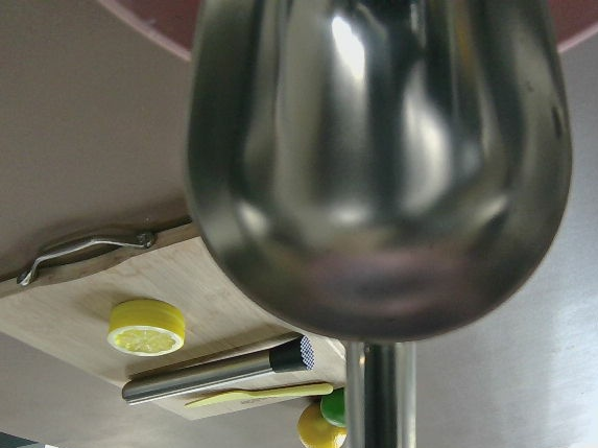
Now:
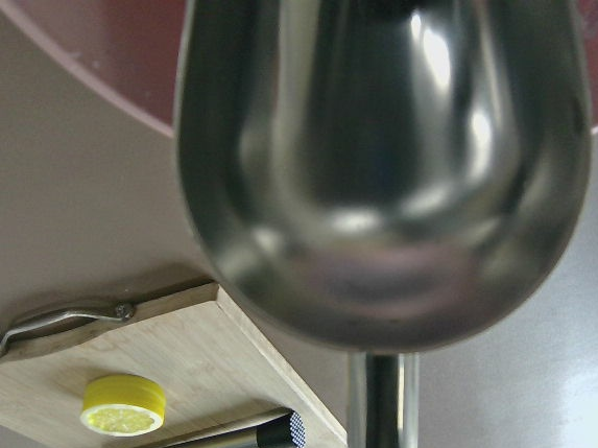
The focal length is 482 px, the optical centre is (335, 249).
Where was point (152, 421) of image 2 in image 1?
[174, 342]
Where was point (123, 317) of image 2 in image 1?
[145, 245]
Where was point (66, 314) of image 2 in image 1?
[91, 241]
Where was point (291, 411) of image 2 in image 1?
[301, 336]
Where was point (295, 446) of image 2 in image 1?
[305, 366]
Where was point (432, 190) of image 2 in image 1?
moved
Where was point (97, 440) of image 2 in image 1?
[121, 361]
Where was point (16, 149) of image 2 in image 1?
[41, 80]
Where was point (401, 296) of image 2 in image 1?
moved
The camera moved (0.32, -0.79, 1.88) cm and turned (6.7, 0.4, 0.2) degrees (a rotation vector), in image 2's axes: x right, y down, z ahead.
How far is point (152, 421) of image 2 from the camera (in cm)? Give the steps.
In image 1: (174, 342)
Lens distortion: small
Without the rotation = (174, 342) rotated by (-6.7, -0.4, -0.2) degrees = (166, 403)
Shift in y = 403 - 421 = -18 px
Pixels from centre = 403 - 249 = 154 px
Depth = (focal length * move down - pixels from centre * move ahead) / shift = (482 * (-0.79) - 154 * 1.88) / (-18) = (-380.78 - 289.52) / (-18) = -670.3 / (-18) = 37.2 cm
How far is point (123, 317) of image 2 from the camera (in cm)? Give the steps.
In image 1: (145, 245)
Lens distortion: small
Without the rotation = (145, 245) rotated by (-6.7, -0.4, -0.2) degrees = (140, 302)
Shift in x = 140 - 123 = 17 px
Pixels from centre = 140 - 335 = -195 px
Depth = (focal length * move right - pixels from centre * move ahead) / shift = (482 * 0.32 - (-195) * 1.88) / 17 = (154.24 - (-366.6)) / 17 = 520.84 / 17 = 30.6 cm
